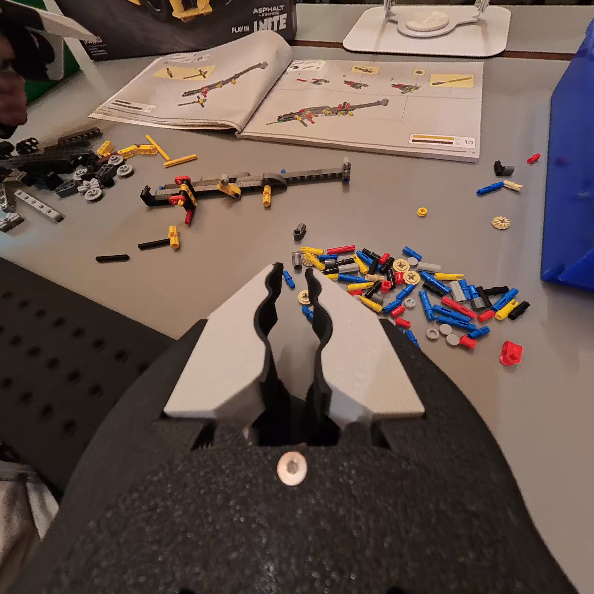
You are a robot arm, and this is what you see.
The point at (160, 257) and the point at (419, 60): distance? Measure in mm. 441 mm
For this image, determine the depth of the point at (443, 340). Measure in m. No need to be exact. 0.17 m
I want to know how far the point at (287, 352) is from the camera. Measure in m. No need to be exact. 0.18 m
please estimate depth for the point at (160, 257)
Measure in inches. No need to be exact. 9 in
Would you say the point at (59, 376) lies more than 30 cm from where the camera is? no
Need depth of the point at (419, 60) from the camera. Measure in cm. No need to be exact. 35 cm
